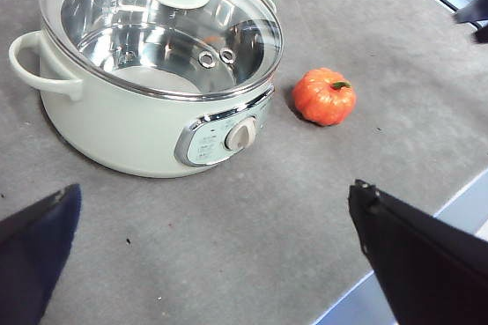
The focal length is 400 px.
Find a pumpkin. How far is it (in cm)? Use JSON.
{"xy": [324, 95], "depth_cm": 52.0}
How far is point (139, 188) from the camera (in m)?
0.415
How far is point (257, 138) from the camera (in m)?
0.503
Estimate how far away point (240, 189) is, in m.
0.444
